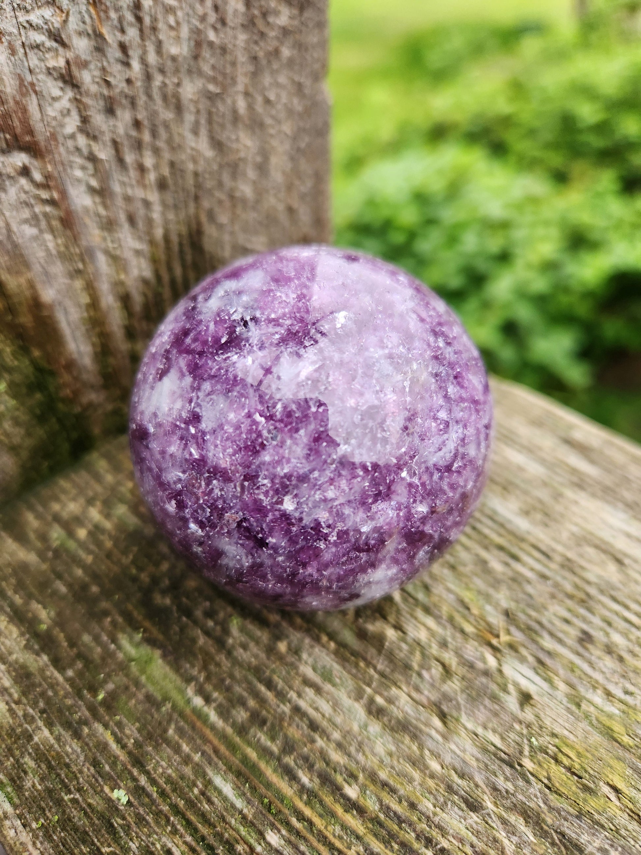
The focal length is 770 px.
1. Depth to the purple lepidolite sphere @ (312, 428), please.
4.8in
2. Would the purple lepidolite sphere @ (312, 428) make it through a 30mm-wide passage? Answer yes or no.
no
